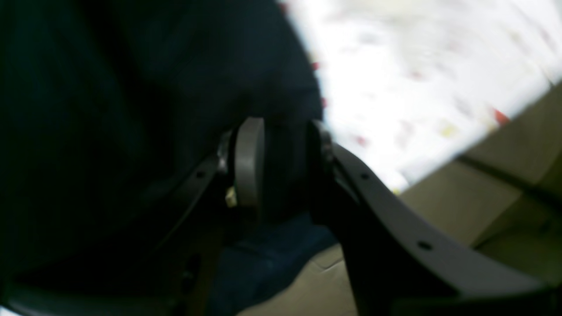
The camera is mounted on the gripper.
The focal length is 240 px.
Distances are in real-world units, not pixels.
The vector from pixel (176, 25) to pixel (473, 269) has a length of 17 centimeters.
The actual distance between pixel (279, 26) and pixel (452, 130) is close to 14 centimeters.
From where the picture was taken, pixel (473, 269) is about 5 centimeters away.
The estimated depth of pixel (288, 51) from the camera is 15 centimeters.
